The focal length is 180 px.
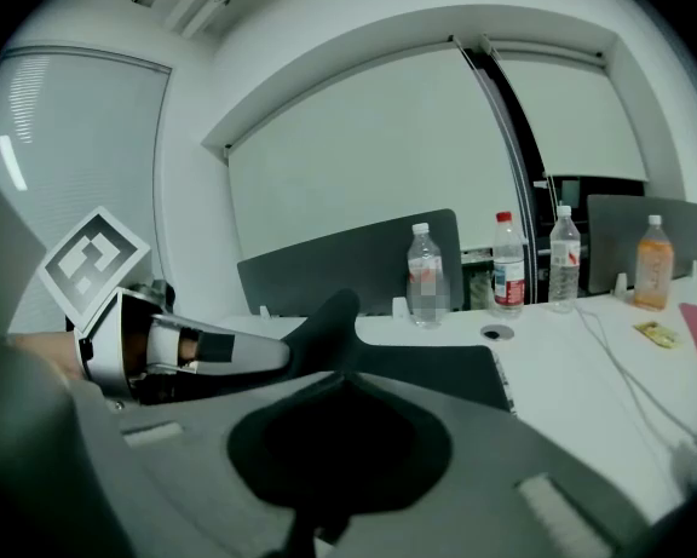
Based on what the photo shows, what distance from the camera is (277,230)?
2.680ft

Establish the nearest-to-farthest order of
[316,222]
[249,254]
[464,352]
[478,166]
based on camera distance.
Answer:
[464,352], [478,166], [316,222], [249,254]

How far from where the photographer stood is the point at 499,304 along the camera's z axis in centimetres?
33.4

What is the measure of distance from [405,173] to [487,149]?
28.9 centimetres

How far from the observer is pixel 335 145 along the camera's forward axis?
628 millimetres

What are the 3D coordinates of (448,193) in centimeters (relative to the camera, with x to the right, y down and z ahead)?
(32.4, -28.0, 52.4)

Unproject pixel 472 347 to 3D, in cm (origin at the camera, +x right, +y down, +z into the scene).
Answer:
(21.5, 11.8, 27.1)

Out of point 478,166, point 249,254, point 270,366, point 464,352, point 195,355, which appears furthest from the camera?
point 249,254

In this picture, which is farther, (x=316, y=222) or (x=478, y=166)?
(x=316, y=222)

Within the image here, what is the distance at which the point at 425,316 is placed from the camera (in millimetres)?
387

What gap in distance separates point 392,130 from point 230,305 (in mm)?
1120

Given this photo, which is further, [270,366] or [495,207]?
[495,207]

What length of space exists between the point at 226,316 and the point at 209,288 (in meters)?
0.18

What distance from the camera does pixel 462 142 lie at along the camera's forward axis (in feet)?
1.52

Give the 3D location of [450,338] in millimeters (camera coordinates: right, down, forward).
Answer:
(203, 117, 327)

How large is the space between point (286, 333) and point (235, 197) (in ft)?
2.83

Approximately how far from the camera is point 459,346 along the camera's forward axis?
0.29 m

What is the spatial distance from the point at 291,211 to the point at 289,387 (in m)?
0.80

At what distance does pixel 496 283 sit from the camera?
1.096ft

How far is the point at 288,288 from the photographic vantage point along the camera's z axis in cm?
61.7

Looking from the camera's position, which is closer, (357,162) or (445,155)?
(445,155)

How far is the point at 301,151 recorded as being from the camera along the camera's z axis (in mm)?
686

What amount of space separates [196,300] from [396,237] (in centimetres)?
93.2
